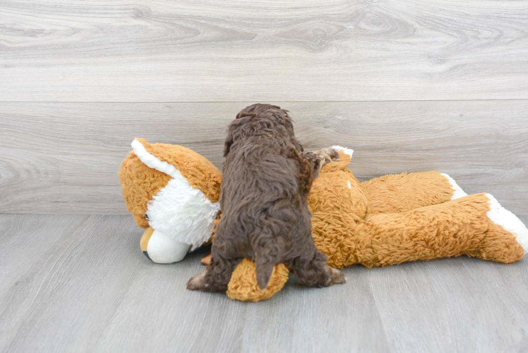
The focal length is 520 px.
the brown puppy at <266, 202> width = 5.1 inches
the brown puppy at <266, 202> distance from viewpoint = 29.8 inches
